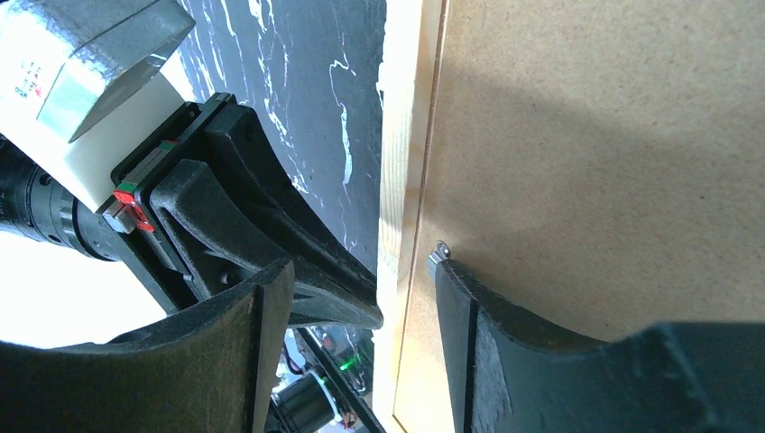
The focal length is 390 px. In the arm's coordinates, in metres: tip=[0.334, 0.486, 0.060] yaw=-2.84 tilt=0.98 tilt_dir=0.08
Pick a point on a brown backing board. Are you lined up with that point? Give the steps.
Brown backing board: at (594, 189)
Going straight down, the gripper lands at: (404, 245)
Error right in the image ≈ 0.056 m
Error up in the image ≈ 0.057 m
Image right, in the arm's axes = (cos(yaw), sin(yaw)) = (cos(-2.84), sin(-2.84)) = (-0.955, -0.297)
Image up, in the arm's axes = (-sin(yaw), cos(yaw)) = (0.297, -0.955)
Move = error right × image right + error up × image up = 0.056 × (-0.955, -0.297) + 0.057 × (0.297, -0.955) = (-0.037, -0.071) m
Target = tip + move = (0.334, 0.486) + (-0.037, -0.071) = (0.297, 0.415) m
Distance to move = √((-0.037)² + (-0.071)²) = 0.080 m
Lined up (within 0.02 m)? 0.080 ≥ 0.02, so no
